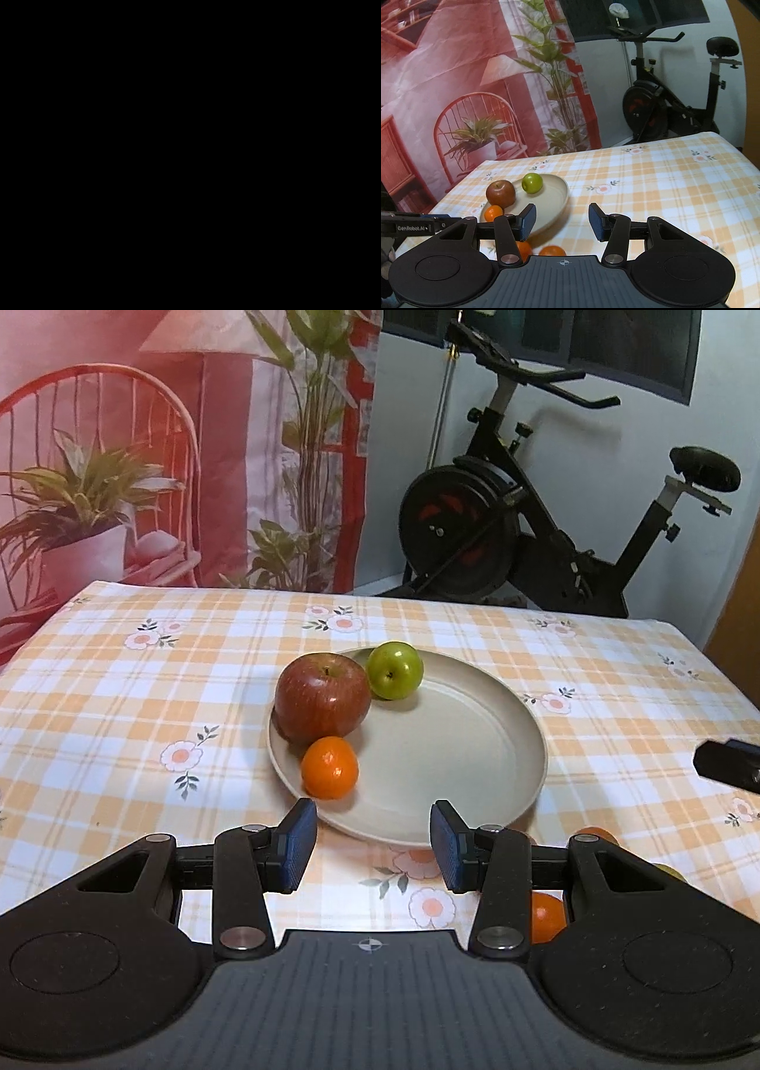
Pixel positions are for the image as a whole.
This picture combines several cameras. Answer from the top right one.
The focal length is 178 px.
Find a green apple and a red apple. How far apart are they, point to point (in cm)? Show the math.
Green apple: pixel (532, 183), depth ≈ 37.5 cm
Red apple: pixel (501, 193), depth ≈ 34.9 cm
Offset across the image ≈ 6.7 cm
Depth offset = 37.5 - 34.9 = 2.6 cm
Straight-line distance = √(offset across the image² + depth offset²) = √(6.7² + 2.6²) = 7.2 cm
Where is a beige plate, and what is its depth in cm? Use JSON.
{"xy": [556, 189], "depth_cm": 37.4}
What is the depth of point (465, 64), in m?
0.60
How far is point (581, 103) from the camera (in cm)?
100.4
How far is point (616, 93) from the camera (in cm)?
145.2
